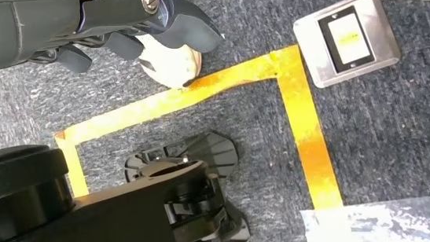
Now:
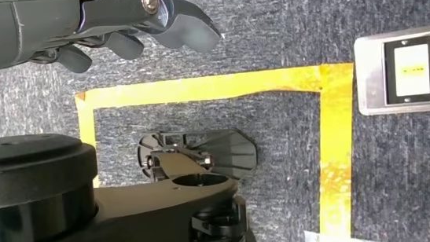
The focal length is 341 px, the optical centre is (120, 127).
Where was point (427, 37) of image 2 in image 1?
[351, 7]
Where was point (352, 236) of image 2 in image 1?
[345, 204]
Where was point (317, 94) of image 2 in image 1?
[274, 80]
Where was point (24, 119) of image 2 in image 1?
hidden
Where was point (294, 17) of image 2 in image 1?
[235, 17]
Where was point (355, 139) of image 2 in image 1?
[320, 112]
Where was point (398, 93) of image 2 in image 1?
[343, 61]
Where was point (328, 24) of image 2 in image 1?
[266, 16]
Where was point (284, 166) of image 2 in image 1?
[264, 154]
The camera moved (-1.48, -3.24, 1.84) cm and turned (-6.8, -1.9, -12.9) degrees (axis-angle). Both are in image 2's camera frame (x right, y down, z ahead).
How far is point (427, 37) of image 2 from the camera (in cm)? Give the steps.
Match in image 1: (351, 7)
Lens distortion: too large to triangulate
Depth by eye ≈ 47.9 cm
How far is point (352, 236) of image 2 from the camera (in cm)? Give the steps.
Match in image 1: (345, 204)
Lens distortion: small
Corrected for the turn = (345, 204) rotated by (6.8, 1.9, 12.9) degrees = (336, 213)
Shift in y = 213 - 236 = -23 px
Pixels from centre = 213 - 127 = 86 px
Depth = (focal length * move down - pixels from centre * move ahead) / shift = (341 * (-3.24) - 86 * 1.84) / (-23) = (-1104.84 - 158.24) / (-23) = -1263.08 / (-23) = 54.9 cm
